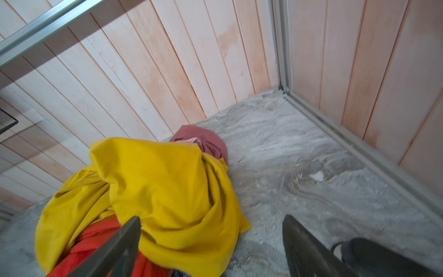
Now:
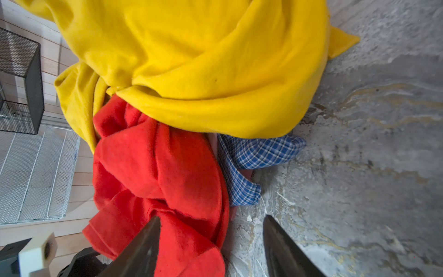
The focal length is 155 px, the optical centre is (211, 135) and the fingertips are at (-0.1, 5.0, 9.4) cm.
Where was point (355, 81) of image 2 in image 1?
[250, 248]
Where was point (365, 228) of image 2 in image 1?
out of view
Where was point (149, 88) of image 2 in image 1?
[151, 236]
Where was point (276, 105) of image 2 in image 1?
[215, 263]
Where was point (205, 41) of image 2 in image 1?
[187, 217]
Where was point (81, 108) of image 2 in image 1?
[70, 223]
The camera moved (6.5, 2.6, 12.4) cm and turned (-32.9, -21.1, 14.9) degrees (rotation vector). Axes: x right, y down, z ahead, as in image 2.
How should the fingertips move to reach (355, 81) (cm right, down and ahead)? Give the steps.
In image 1: (250, 248)
Lens distortion: small, but non-square pixels can throw off triangulation
Depth by eye ≈ 11.5 cm
Right of the camera ≈ 10.8 cm
Down from the camera ≈ -3.8 cm
From the fingertips = (right, down, depth) - fingertips = (10.8, -3.8, 11.5) - (-0.1, 5.0, 9.4) = (10.9, -8.8, 2.1) cm
Between the fingers? no
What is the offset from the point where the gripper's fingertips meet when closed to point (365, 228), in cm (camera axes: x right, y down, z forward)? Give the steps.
In image 1: out of view, so can't triangulate
Depth by eye ≈ 9.9 cm
Right of the camera ≈ 9.9 cm
Down from the camera ≈ 5.6 cm
From the fingertips = (right, down, depth) - fingertips = (9.9, 5.6, 9.9) - (-0.1, 5.0, 9.4) = (10.0, 0.6, 0.5) cm
Between the fingers? no
